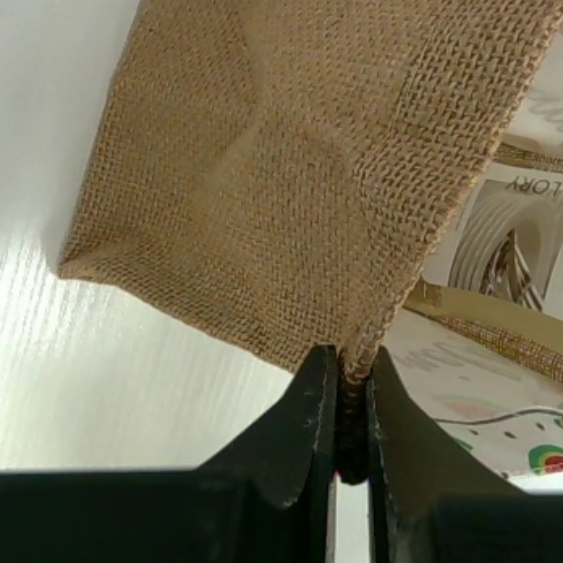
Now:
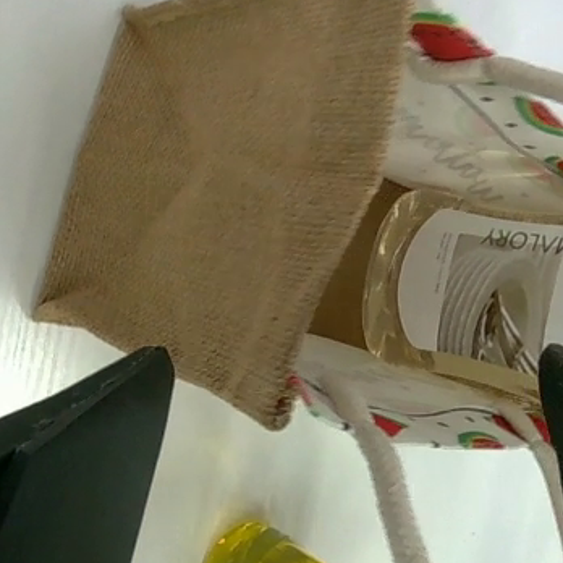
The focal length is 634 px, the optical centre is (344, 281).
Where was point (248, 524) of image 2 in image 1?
hidden
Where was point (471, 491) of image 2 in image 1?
hidden
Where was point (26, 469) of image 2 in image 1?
on the gripper
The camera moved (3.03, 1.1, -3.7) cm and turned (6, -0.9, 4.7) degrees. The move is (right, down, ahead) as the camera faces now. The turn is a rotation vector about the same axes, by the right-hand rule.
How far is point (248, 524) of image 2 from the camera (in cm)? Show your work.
In image 1: hidden, so can't triangulate
Depth ≈ 34.9 cm
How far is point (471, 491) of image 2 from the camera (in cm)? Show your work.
In image 1: hidden, so can't triangulate
Depth ≈ 52.4 cm
